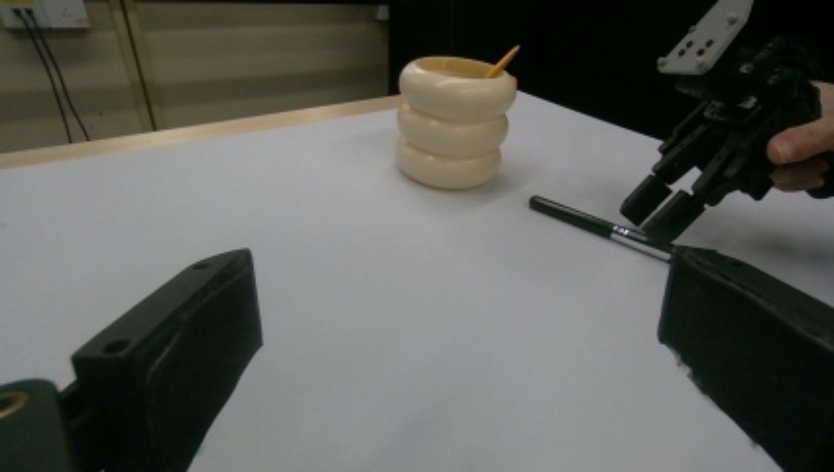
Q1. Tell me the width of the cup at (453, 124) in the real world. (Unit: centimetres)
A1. 9.7 cm.

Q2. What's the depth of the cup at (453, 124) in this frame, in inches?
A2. 14.0 in.

